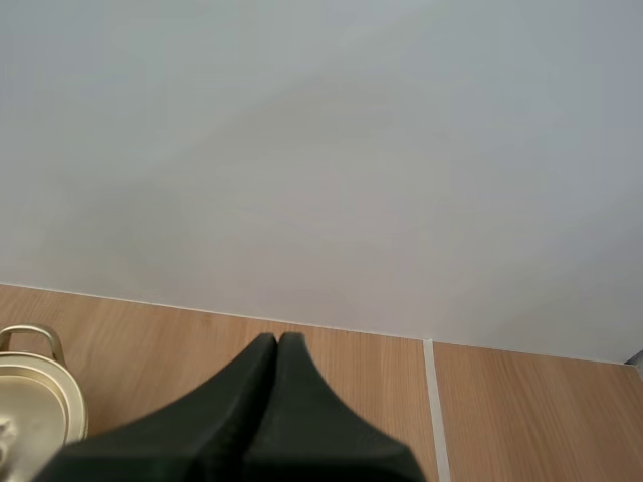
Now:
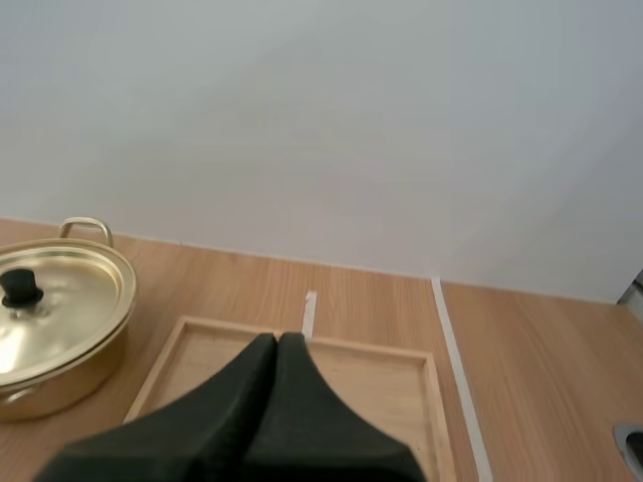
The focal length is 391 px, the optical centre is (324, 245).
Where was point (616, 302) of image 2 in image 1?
[623, 363]
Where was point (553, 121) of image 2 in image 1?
[573, 205]
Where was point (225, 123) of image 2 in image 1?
[180, 200]
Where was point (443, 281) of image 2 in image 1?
[436, 342]
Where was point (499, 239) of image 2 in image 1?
[500, 308]
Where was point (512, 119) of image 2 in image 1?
[524, 204]
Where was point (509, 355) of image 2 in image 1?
[501, 445]
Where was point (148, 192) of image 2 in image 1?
[105, 260]
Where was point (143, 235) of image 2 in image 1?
[108, 295]
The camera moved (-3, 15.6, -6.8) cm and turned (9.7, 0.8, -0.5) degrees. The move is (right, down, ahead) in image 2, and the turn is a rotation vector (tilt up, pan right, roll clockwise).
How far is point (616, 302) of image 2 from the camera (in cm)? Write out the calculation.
Same point in image 1: (623, 363)
Lens distortion: small
Corrected for the turn = (623, 363) rotated by (-9.7, -0.8, 0.5) degrees = (633, 441)
Parallax in y = 441 - 302 = 139 px
Pixels from centre = 441 - 245 = 196 px
Depth = (focal length · move down - pixels from centre · move ahead) / parallax = (391 · 15.6 - 196 · (-6.8)) / 139 = (6099.6 - (-1332.8)) / 139 = 7432.4 / 139 = 53.5 cm
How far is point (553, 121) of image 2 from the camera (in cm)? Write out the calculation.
Same point in image 1: (573, 205)
Lens distortion: small
Corrected for the turn = (573, 205) rotated by (-9.7, -0.8, 0.5) degrees = (565, 274)
Parallax in y = 274 - 121 = 153 px
Pixels from centre = 274 - 245 = 29 px
Depth = (focal length · move down - pixels from centre · move ahead) / parallax = (391 · 15.6 - 29 · (-6.8)) / 153 = (6099.6 - (-197.2)) / 153 = 6296.8 / 153 = 41.2 cm
